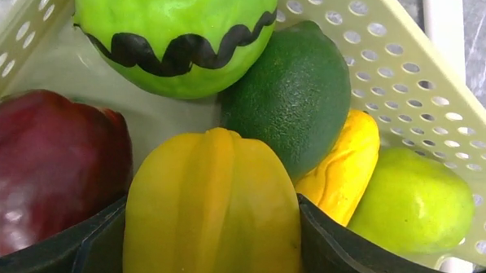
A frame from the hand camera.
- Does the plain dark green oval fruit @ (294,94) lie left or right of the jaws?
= right
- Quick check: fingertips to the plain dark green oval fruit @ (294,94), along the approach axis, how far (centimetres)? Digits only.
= 4.2
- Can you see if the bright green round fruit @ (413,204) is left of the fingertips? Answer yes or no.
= no
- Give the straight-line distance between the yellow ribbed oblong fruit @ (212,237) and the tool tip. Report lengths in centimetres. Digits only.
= 5.3
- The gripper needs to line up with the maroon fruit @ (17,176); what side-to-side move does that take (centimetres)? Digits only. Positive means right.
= -6.4
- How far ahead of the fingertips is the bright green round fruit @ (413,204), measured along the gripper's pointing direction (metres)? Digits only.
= 0.031
